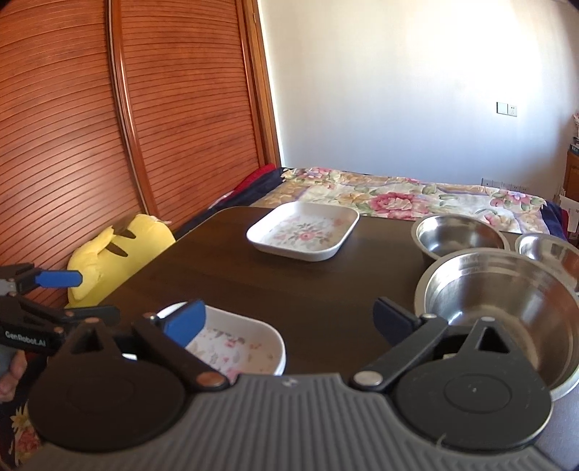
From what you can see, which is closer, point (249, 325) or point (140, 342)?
point (140, 342)

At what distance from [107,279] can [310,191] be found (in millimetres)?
952

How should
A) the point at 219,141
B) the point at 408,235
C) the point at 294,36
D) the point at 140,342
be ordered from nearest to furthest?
the point at 140,342 → the point at 408,235 → the point at 219,141 → the point at 294,36

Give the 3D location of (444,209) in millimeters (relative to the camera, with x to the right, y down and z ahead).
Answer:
(651, -121, 1009)

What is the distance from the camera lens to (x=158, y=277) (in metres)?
0.37

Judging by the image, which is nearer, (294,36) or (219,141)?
(219,141)

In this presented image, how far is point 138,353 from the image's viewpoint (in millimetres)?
76

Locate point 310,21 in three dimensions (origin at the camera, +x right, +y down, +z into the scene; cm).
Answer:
(15.4, -179.0, 167.7)

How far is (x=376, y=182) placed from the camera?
1.34 metres

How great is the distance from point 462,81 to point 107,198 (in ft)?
7.21

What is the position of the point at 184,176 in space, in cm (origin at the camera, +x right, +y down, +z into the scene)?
(-42.5, -24.6, 99.0)

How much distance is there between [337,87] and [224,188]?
1.38 m

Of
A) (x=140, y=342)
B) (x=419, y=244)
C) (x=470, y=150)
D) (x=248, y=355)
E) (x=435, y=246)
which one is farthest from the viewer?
(x=470, y=150)

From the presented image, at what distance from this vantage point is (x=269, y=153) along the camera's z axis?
1415mm

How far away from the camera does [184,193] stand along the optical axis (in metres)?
1.00

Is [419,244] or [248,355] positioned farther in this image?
[419,244]

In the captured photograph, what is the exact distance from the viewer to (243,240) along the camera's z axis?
437 millimetres

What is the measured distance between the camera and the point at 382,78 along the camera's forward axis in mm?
1692

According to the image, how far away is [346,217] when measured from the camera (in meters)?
0.44

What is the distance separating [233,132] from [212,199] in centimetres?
33.8

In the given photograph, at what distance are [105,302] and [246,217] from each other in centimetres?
30.5

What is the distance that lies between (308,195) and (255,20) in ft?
5.96

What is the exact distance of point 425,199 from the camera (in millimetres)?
1108
